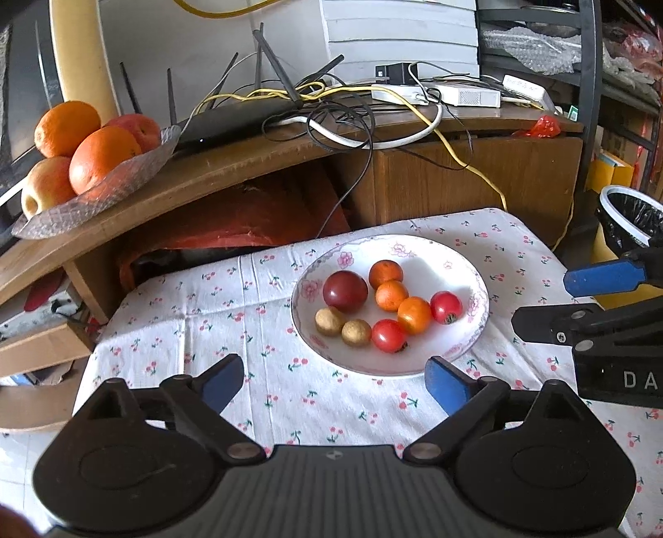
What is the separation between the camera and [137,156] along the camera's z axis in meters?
0.219

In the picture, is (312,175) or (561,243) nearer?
(312,175)

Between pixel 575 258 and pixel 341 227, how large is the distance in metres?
0.591

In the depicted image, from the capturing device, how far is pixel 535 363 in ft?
0.745

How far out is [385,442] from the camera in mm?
207

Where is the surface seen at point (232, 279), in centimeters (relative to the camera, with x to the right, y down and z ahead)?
(-12.1, -0.9, 35.8)

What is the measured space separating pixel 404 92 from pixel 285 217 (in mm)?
285

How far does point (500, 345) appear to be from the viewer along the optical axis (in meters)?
0.250

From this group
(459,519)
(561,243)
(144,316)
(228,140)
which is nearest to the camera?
(459,519)

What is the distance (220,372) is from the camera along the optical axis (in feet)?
0.381

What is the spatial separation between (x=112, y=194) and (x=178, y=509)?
30.2 cm

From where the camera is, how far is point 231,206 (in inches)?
15.83

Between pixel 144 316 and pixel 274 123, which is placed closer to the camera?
pixel 144 316

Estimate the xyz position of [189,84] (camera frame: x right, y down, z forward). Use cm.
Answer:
(-29.8, -42.3, 48.8)

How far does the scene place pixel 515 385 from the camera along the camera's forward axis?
0.715 feet

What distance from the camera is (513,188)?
0.413m

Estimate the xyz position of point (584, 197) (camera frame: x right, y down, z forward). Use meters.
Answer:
(0.725, -0.260, 0.639)

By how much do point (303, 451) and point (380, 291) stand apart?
234 millimetres

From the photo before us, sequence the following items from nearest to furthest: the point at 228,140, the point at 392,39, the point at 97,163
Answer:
1. the point at 97,163
2. the point at 228,140
3. the point at 392,39

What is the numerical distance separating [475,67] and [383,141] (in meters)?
0.569

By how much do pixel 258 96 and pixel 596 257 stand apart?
2.375 ft

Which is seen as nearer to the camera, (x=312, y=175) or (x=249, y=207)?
(x=249, y=207)

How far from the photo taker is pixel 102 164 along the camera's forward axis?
0.691 ft
